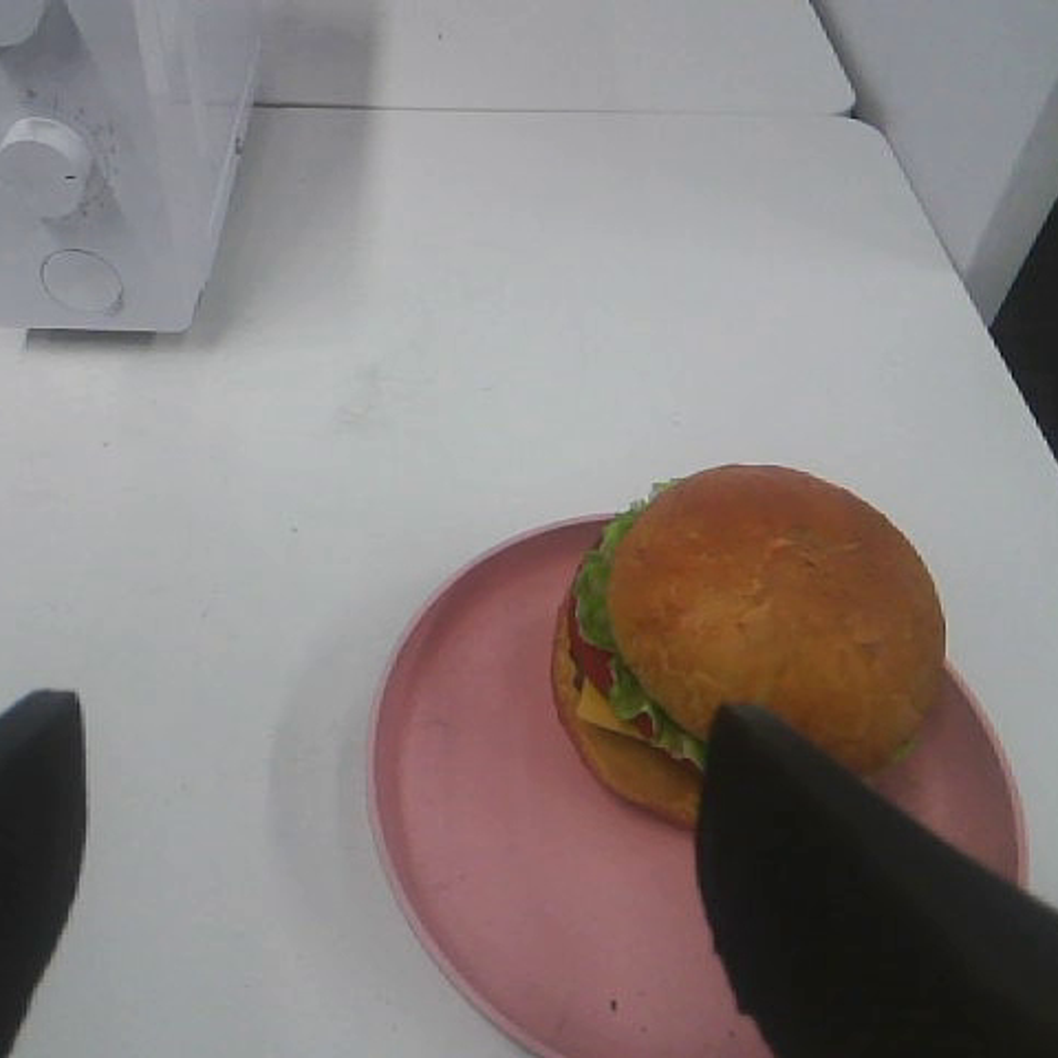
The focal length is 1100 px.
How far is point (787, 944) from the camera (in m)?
0.101
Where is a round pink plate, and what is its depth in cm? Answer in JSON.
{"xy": [470, 752], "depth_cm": 38.5}
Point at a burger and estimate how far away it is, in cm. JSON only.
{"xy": [768, 607], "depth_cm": 31.1}
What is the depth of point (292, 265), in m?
0.589
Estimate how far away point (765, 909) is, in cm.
10.5
